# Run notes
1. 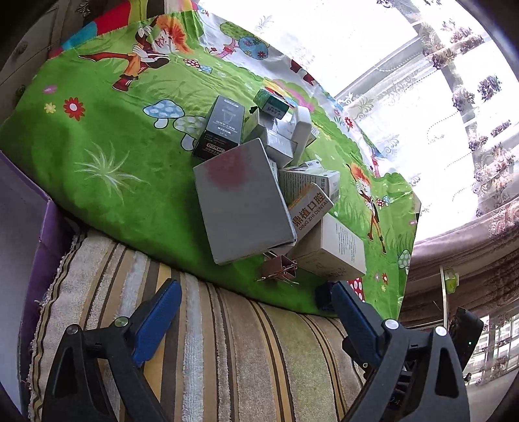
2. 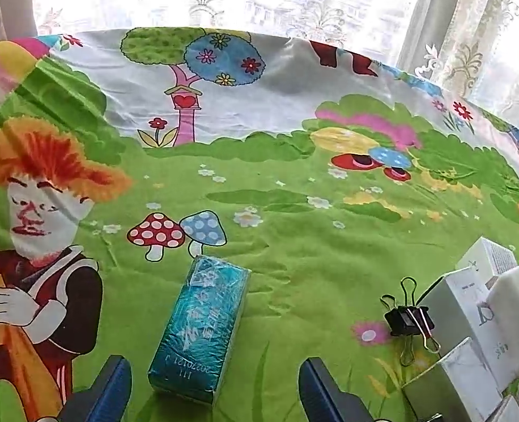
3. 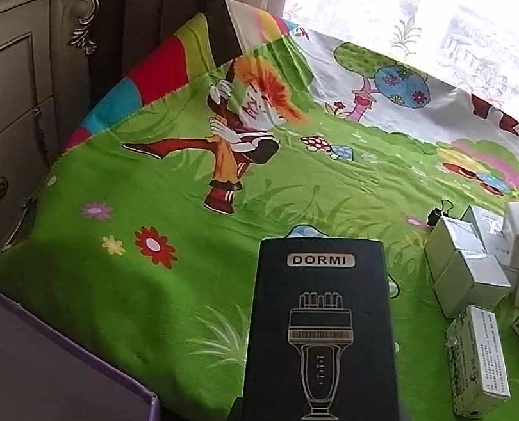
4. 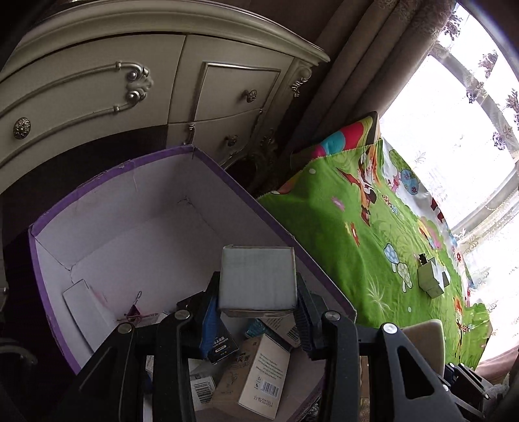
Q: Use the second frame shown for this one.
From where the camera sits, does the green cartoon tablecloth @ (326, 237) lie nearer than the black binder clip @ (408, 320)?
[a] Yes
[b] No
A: [b] No
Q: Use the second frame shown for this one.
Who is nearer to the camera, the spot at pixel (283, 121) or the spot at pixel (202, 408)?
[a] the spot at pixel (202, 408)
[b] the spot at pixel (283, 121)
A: [a] the spot at pixel (202, 408)
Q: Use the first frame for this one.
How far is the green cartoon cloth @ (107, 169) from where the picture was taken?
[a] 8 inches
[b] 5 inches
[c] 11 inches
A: [b] 5 inches
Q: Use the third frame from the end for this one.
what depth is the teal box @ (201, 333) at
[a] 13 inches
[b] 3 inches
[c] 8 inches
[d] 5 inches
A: [d] 5 inches
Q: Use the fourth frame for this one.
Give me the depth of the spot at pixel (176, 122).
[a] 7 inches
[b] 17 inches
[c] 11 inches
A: [c] 11 inches
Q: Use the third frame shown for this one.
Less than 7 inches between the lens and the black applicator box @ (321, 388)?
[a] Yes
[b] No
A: [a] Yes
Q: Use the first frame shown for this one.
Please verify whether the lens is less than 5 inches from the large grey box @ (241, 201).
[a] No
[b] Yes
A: [a] No
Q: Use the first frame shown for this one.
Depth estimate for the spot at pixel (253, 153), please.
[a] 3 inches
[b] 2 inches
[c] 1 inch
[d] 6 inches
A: [d] 6 inches
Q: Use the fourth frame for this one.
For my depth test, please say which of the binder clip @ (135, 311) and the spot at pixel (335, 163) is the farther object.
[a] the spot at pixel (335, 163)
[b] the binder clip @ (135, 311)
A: [a] the spot at pixel (335, 163)
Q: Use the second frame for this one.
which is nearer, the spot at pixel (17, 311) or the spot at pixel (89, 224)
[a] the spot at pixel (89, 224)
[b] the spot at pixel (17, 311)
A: [b] the spot at pixel (17, 311)
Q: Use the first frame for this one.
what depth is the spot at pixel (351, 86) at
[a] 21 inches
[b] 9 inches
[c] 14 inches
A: [a] 21 inches
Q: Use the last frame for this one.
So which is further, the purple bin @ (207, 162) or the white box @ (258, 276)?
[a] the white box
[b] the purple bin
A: [b] the purple bin
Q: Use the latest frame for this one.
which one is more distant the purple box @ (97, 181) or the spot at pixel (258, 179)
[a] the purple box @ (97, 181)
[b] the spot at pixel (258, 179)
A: [b] the spot at pixel (258, 179)
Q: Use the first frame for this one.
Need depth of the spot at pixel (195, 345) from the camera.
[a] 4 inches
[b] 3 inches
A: [a] 4 inches
